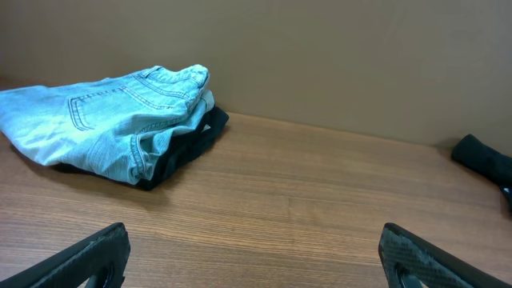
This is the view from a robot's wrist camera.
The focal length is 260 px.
[INFO] TCP to the denim seen at (120,106) along tool axis: 35cm.
[INFO] end effector lateral offset to the denim seen at (120,106): Left 23cm.
